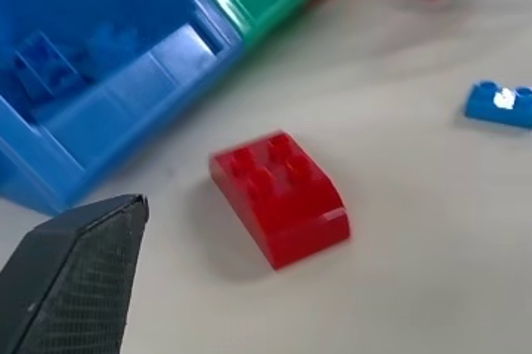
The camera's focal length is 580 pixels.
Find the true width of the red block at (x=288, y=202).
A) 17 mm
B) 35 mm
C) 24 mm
B)
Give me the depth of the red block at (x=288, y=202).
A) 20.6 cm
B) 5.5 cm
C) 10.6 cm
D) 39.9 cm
A)
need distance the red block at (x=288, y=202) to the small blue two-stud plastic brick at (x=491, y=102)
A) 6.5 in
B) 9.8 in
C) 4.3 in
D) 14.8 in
C)
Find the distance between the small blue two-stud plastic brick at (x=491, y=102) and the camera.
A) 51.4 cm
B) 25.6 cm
B)
